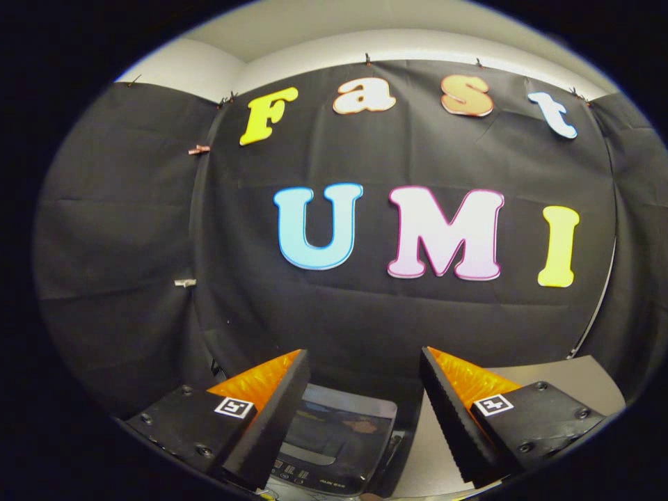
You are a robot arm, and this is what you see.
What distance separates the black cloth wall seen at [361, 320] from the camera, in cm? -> Depth: 70.3cm.
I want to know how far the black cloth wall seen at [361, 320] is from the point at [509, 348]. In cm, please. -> Close to 53.2cm.
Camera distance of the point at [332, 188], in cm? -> Depth: 72.5cm.
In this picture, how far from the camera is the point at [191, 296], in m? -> 0.890m.
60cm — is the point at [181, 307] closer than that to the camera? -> No.
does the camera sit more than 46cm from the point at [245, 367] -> Yes.
